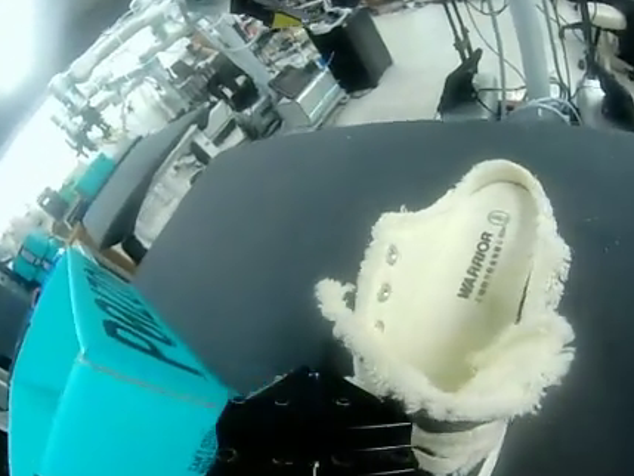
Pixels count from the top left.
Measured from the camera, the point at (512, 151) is 252 mm away.
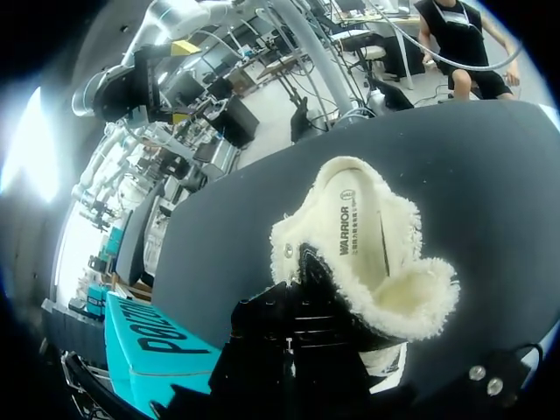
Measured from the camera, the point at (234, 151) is 1983 mm away.
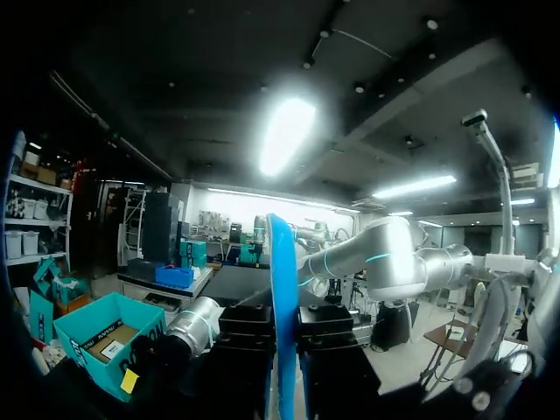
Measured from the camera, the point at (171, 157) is 3203 mm away.
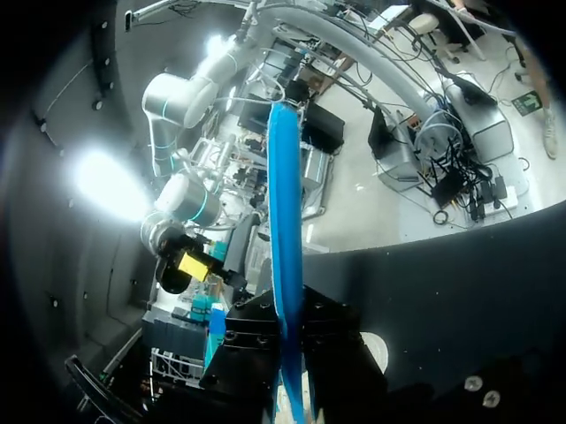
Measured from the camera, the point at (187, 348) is 1287 mm away.
